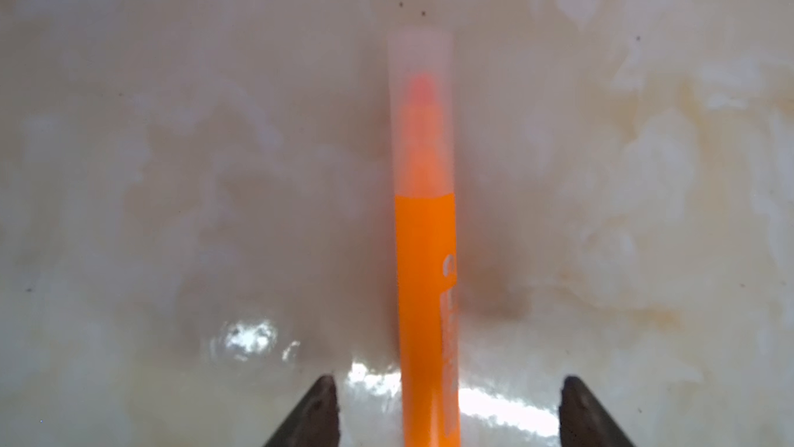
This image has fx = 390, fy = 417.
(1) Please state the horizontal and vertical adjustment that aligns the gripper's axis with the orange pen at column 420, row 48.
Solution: left by 0.007 m, up by 0.070 m
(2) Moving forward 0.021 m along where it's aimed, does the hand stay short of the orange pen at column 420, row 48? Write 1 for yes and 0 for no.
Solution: 1
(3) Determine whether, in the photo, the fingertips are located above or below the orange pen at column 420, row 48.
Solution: below
